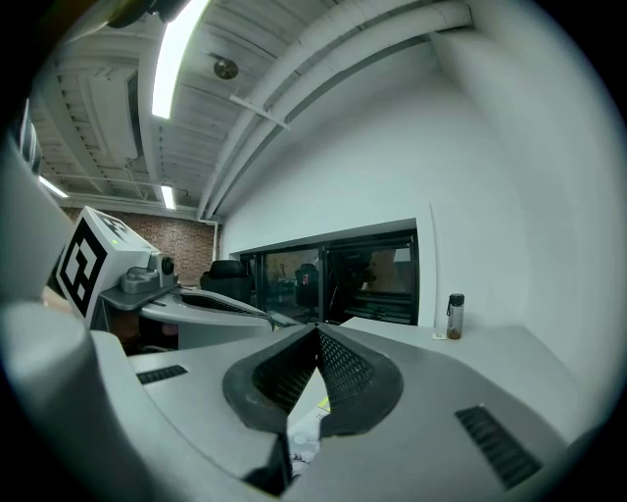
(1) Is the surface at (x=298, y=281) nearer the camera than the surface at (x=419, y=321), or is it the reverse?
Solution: The surface at (x=419, y=321)
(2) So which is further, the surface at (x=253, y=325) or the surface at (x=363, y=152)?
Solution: The surface at (x=363, y=152)
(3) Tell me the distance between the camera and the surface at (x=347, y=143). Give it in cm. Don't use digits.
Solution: One hundred eleven centimetres
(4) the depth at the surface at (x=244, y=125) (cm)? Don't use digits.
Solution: One hundred five centimetres
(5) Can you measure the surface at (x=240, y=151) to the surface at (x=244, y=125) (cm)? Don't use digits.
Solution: Forty-five centimetres
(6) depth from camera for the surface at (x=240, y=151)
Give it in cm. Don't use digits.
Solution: One hundred forty-four centimetres
